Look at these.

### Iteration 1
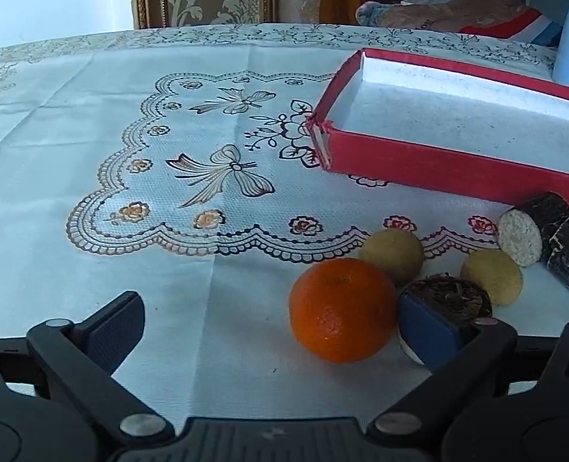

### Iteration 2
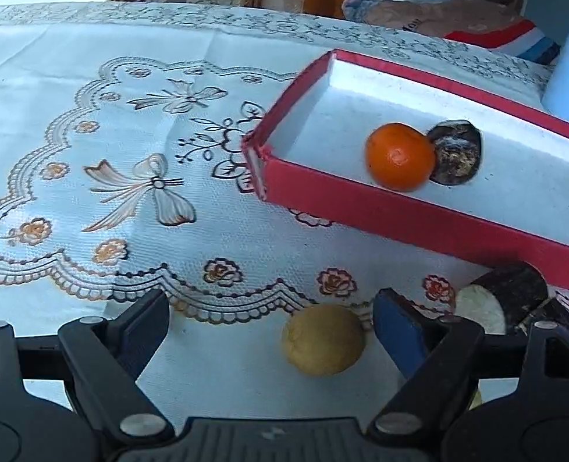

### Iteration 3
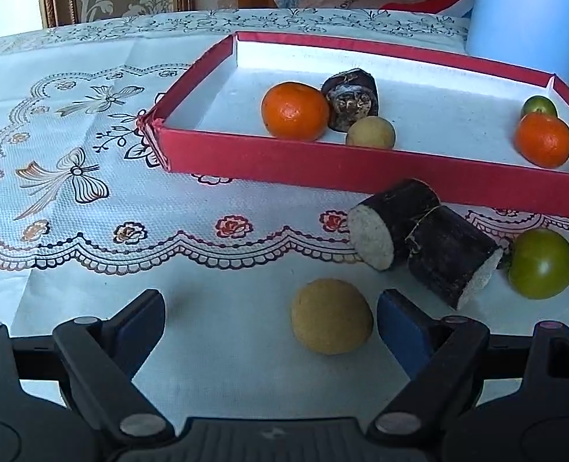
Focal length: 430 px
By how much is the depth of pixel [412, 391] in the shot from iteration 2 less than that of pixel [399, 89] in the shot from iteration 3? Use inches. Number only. 11.2
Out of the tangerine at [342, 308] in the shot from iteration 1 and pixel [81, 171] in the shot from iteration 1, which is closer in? tangerine at [342, 308] in the shot from iteration 1
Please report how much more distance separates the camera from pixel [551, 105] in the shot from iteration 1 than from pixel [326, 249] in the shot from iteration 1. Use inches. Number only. 5.7
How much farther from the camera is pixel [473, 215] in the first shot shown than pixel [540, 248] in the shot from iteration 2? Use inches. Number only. 1.9
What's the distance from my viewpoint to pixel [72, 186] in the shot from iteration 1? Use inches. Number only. 10.3
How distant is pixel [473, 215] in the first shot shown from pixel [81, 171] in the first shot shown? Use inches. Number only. 10.1
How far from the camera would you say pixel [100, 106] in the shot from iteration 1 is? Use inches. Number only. 14.3
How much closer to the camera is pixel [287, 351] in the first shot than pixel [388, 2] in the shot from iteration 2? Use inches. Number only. 36.4
